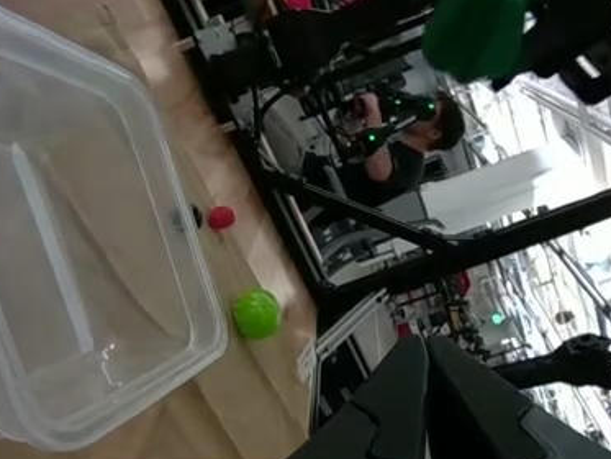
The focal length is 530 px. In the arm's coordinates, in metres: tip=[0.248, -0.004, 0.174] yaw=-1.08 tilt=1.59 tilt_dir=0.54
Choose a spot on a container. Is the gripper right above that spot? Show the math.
Container: pixel (41, 315)
Spot straight below the gripper: left of the image
Offset right in the image: about -0.019 m (measured parallel to the ground, though from here the point appears right of the landing spot)
Offset up in the image: about 0.157 m
Image right, in the arm's axes = (cos(yaw), sin(yaw)) = (cos(-1.08), sin(-1.08)) = (0.471, -0.882)
Image up, in the arm's axes = (-sin(yaw), cos(yaw)) = (0.882, 0.471)
Move = offset right * image right + offset up * image up = -0.019 * (0.471, -0.882) + 0.157 * (0.882, 0.471) = (0.130, 0.091) m
Target = tip + move = (0.248, -0.004) + (0.130, 0.091) = (0.378, 0.087) m
Length of the move = sqrt(0.130^2 + 0.091^2) = 0.159 m
Lined up (within 0.02 m)? 0.159 >= 0.02, so no
